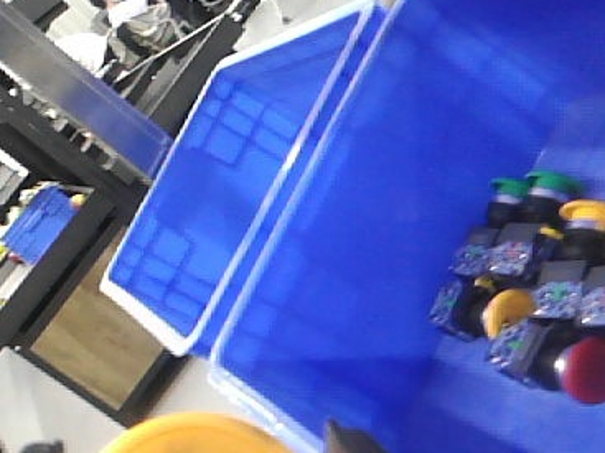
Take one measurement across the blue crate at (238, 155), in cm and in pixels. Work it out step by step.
Physical size ≈ 33.5 cm
Edge pixels: (148, 329), (307, 25)
Apparent size = √((307 - 148)² + (329 - 25)²) = 343 px
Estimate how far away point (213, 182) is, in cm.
101.8
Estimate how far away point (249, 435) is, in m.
0.114
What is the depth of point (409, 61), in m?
0.591
